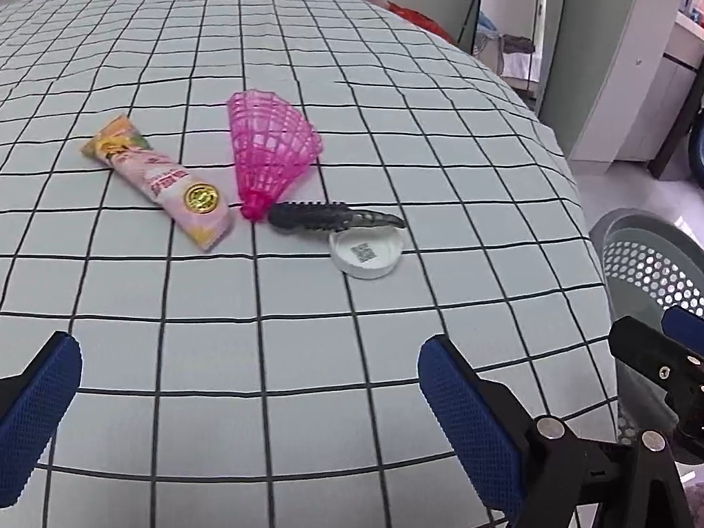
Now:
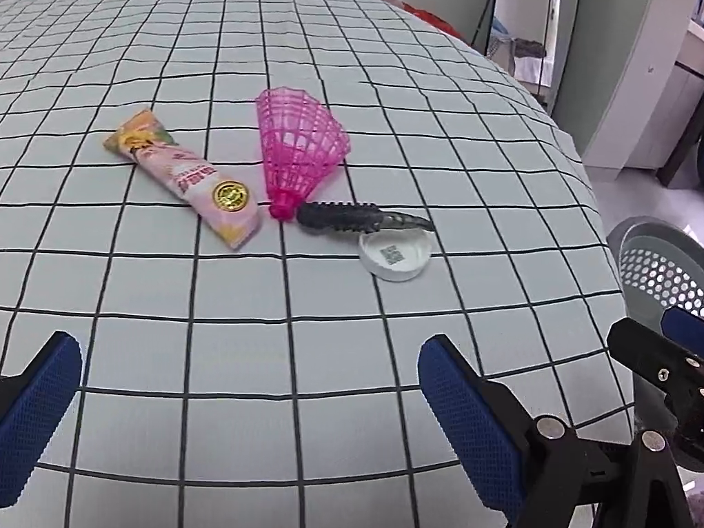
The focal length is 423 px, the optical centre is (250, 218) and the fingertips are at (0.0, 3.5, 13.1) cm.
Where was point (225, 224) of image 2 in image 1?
[196, 226]
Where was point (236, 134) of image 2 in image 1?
[211, 137]
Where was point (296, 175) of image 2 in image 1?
[267, 176]
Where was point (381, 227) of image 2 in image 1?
[351, 226]
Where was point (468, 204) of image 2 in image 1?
[443, 200]
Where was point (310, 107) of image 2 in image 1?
[280, 109]
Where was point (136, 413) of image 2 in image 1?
[109, 411]
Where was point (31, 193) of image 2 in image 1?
[12, 200]
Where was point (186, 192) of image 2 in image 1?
[159, 196]
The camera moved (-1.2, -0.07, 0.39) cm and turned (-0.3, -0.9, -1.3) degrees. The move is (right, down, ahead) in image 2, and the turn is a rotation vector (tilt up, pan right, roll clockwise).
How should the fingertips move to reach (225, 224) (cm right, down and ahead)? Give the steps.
Same point in image 1: (196, 226)
Lens distortion: small
Without the rotation = (196, 226) rotated by (0.3, 0.9, 1.3) degrees = (203, 223)
Parallax in x = 203 − 225 = -22 px
Pixels from centre = 203 − 250 = -47 px
Depth = (focal length × move right − pixels from centre × move ahead) ÷ parallax = (423 × (-1.2) − (-47) × 0.39) ÷ (-22) = (-507.6 − (-18.33)) ÷ (-22) = -489.27 ÷ (-22) = 22.2 cm
Right of the camera = (x − centre x) × depth ÷ focal length = (225 − 250) × 22.2 ÷ 423 = -1.3 cm
Down from the camera = (y − centre y) × depth ÷ focal length = (224 − 218) × 22.2 ÷ 423 = 0.3 cm
From the fingertips = (right, down, depth) − fingertips = (-1.3, 0.3, 22.2) − (0.0, 3.5, 13.1) = (-1.3, -3.2, 9.1) cm
Between the fingers? no
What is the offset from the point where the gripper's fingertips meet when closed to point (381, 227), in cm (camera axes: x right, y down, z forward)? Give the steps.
Same point in image 1: (351, 226)
Lens distortion: too large to triangulate
Depth by eye ≈ 21.6 cm
Right of the camera ≈ 6.9 cm
Down from the camera ≈ 0.5 cm
From the fingertips = (right, down, depth) − fingertips = (6.9, 0.5, 21.6) − (0.0, 3.5, 13.1) = (6.9, -3.0, 8.5) cm
Between the fingers? no
